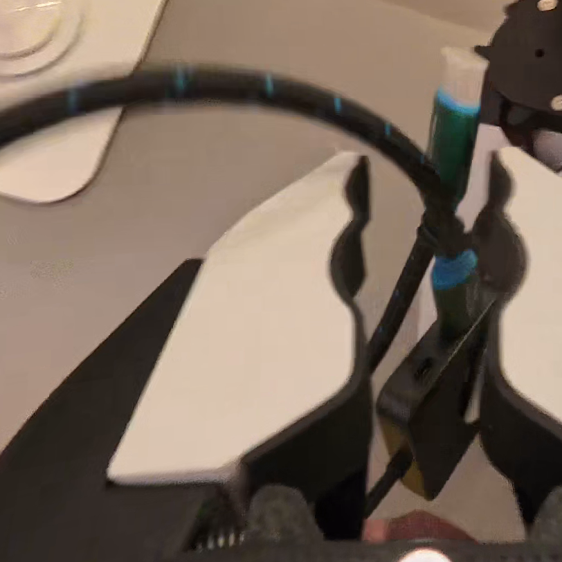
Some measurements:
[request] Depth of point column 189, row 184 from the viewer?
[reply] ~38.0 cm
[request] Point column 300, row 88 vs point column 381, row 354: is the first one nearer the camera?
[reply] yes
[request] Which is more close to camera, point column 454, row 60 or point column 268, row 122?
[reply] point column 454, row 60
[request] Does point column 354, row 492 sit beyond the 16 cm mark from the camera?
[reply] yes
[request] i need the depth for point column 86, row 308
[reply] ~38.5 cm
